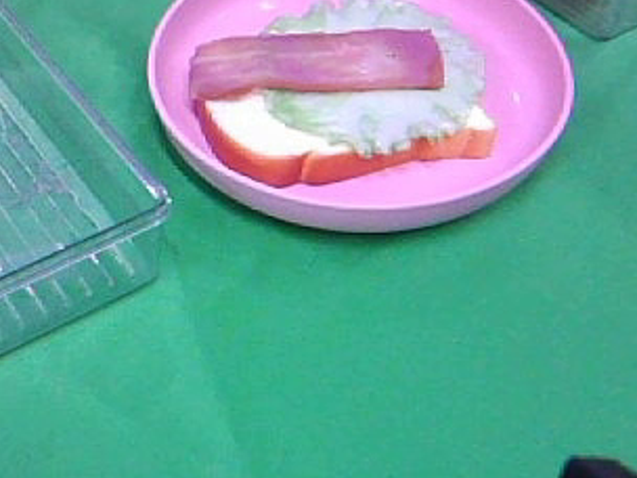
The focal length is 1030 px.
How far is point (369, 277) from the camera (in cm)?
46.8
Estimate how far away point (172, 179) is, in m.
0.51
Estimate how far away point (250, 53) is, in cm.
52.5
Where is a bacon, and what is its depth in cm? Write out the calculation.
Location: (388, 57)
Edge pixels: (190, 69), (441, 55)
Apparent size = sqrt((441 - 190)^2 + (69 - 55)^2) = 251 px
True size ≈ 12.6 cm
Distance from the camera = focal length * true size / apparent size = 1030 * 12.6 / 251 = 51.7 cm
